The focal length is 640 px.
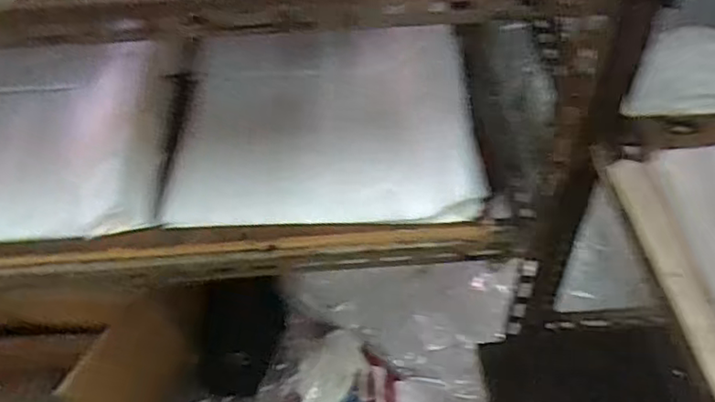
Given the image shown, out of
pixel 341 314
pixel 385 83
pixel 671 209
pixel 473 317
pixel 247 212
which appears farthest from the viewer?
pixel 341 314

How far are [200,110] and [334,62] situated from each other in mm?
198

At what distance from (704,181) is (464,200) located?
0.779 ft

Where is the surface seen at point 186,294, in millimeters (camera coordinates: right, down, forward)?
(-350, 191, 1297)

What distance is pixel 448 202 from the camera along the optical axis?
2.282ft

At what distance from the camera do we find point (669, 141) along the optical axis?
0.603 metres

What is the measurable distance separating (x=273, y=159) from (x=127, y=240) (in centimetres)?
20.4

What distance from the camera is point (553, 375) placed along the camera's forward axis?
0.836 m

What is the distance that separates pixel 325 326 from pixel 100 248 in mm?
648

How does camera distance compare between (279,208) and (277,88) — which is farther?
(277,88)

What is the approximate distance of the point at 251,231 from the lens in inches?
28.48

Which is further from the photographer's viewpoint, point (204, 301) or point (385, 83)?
point (204, 301)

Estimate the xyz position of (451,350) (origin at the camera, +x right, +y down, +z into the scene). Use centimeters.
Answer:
(17.6, 28.0, 119.1)

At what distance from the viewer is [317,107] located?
0.848 m

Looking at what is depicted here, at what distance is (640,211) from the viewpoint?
1.715 feet

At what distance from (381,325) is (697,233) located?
81.1 centimetres

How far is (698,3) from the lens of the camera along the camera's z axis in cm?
115.1

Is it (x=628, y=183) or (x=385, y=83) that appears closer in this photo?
(x=628, y=183)

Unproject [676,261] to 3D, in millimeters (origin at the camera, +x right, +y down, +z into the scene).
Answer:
(248, 47, 495)

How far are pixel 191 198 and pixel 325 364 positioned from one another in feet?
2.005

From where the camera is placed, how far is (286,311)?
1308 mm

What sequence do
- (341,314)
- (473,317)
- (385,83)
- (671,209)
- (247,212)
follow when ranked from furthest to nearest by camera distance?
(341,314)
(473,317)
(385,83)
(247,212)
(671,209)

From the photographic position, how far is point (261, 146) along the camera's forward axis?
0.818 metres
